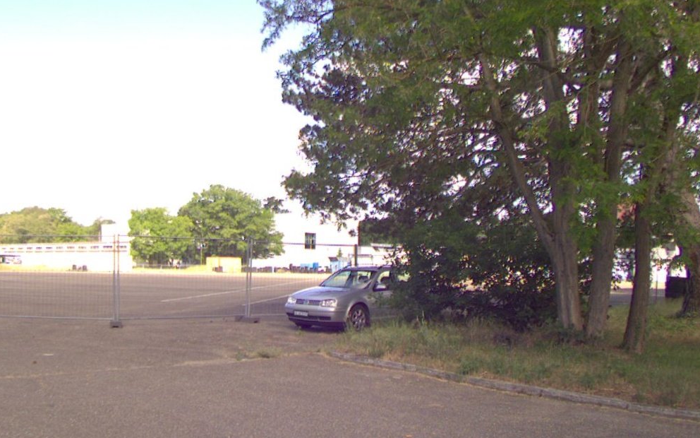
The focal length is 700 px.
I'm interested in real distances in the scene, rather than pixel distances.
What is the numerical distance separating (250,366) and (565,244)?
5.37 m

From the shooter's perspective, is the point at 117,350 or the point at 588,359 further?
the point at 117,350

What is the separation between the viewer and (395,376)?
31.8 feet

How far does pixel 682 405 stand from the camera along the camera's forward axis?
820 cm

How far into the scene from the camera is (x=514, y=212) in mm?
15087

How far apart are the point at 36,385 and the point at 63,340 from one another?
184 inches

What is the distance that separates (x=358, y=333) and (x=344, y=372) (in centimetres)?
309

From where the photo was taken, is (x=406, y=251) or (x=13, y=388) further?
(x=406, y=251)

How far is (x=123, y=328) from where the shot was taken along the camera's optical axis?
46.7 feet

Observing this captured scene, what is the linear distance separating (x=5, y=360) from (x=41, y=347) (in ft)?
4.77

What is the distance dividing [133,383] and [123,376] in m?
0.67

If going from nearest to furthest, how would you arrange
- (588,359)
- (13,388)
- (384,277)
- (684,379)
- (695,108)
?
(13,388) < (684,379) < (695,108) < (588,359) < (384,277)

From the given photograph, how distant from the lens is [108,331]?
13431 millimetres

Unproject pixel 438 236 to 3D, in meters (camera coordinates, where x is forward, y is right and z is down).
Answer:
(12.28, 1.46, 0.29)

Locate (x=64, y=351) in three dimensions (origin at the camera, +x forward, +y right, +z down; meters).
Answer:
(10.70, -4.60, 2.05)

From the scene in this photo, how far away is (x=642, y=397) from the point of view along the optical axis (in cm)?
849

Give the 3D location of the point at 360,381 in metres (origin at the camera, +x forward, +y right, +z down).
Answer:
(9.06, 0.13, 2.01)

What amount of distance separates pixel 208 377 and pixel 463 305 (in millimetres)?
6712

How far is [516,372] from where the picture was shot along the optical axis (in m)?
9.47

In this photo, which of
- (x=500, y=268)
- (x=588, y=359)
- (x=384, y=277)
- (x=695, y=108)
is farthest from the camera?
(x=384, y=277)

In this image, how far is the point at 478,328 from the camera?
12.3 metres

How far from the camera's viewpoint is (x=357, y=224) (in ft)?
67.1

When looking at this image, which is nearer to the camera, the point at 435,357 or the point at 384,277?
the point at 435,357
